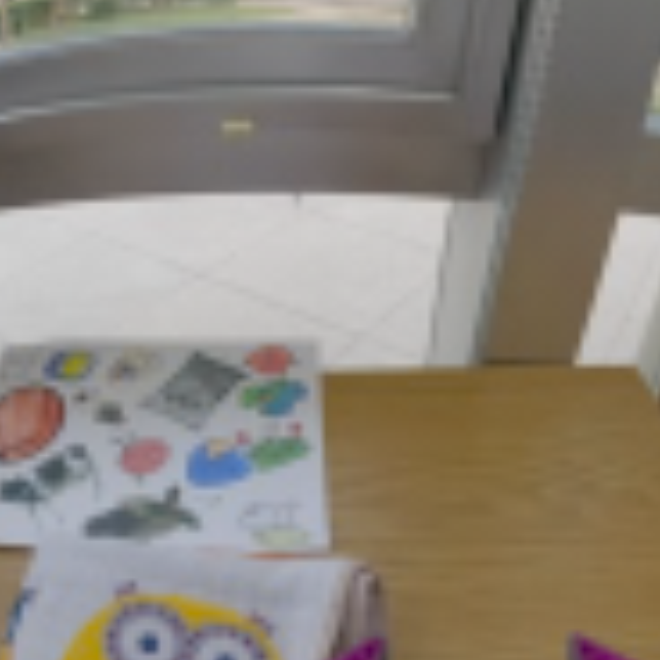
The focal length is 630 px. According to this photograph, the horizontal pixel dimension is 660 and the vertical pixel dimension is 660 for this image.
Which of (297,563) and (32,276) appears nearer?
(297,563)

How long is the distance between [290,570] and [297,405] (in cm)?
13.4

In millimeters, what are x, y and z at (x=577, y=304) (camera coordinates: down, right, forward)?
(-17, 141, 343)

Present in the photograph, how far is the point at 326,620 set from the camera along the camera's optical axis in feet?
0.614

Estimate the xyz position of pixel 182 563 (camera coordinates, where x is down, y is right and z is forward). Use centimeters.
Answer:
(7.8, -5.4, 20.3)

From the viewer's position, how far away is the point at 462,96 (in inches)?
12.80

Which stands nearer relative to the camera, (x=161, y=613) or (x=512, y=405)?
(x=161, y=613)

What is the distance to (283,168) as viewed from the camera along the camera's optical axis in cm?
36.1

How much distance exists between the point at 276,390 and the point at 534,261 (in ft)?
0.513

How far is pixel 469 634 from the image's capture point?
219mm

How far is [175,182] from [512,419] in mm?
237

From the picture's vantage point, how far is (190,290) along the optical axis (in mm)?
2336

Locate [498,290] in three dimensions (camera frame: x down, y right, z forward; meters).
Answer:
(-0.023, 0.092, 0.337)

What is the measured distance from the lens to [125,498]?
0.903 ft

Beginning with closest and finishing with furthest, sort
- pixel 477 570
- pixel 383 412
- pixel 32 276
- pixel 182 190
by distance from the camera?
1. pixel 477 570
2. pixel 383 412
3. pixel 182 190
4. pixel 32 276

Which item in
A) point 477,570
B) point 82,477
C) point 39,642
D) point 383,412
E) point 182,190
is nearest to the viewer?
point 39,642

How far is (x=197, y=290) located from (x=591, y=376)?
2.098 m

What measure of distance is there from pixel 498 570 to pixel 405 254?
93.64 inches

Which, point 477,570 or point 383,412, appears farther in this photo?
point 383,412

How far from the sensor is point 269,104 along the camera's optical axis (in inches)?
12.76

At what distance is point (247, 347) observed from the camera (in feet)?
1.214

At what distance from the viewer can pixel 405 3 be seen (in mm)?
343

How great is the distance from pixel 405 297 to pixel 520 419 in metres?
1.984
